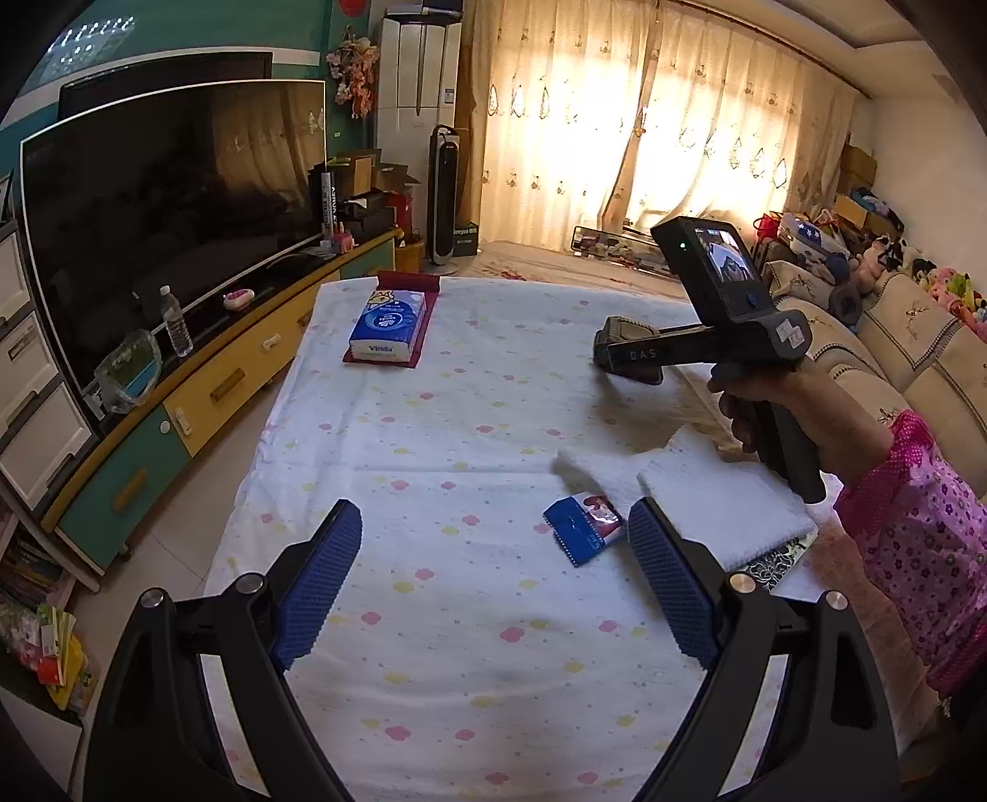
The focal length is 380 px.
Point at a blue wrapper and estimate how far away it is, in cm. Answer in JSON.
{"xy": [583, 527], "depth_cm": 19.9}
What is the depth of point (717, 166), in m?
1.890
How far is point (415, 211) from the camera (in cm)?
212.2
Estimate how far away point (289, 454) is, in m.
0.231
